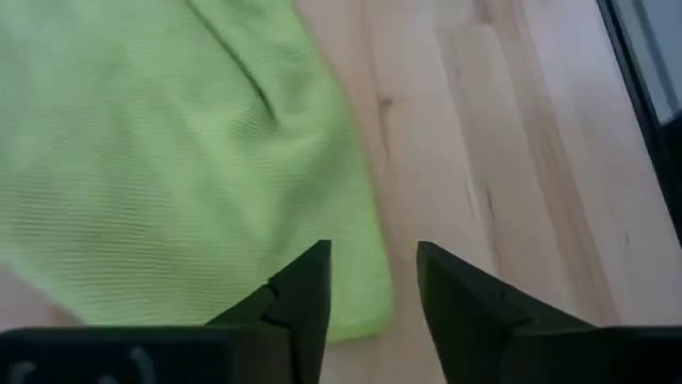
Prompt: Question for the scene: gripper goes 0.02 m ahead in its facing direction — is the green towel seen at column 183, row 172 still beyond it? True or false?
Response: true

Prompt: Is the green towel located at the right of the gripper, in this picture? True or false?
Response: false

